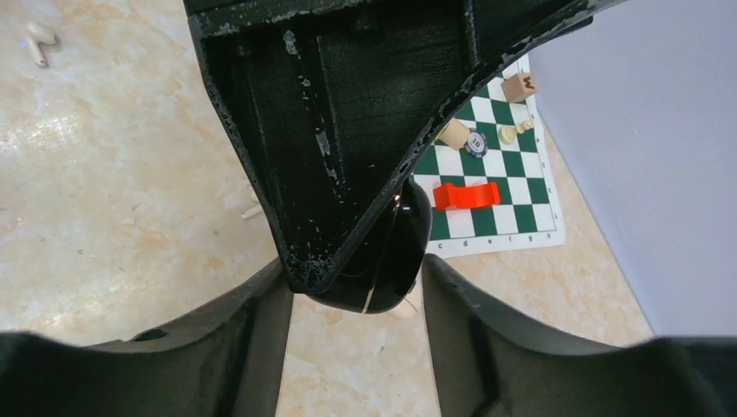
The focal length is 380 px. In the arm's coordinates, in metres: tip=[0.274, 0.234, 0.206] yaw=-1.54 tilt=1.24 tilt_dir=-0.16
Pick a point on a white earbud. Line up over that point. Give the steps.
White earbud: pixel (42, 35)
Going straight down, the gripper lands at: (358, 262)
Gap right in the image ≈ -0.175 m
Gap up in the image ≈ 0.187 m
Image right, in the arm's axes = (cos(yaw), sin(yaw)) = (cos(-1.54), sin(-1.54)) = (0.031, -1.000)
Image up, in the arm's axes = (-sin(yaw), cos(yaw)) = (1.000, 0.031)
Move = gap right × image right + gap up × image up = -0.175 × (0.031, -1.000) + 0.187 × (1.000, 0.031) = (0.182, 0.181) m
Goal = tip + move = (0.274, 0.234) + (0.182, 0.181) = (0.456, 0.415) m
Length of the move = √(0.182² + 0.181²) = 0.257 m
Lined up already (within 0.02 m)? 0.257 ≥ 0.02, so no
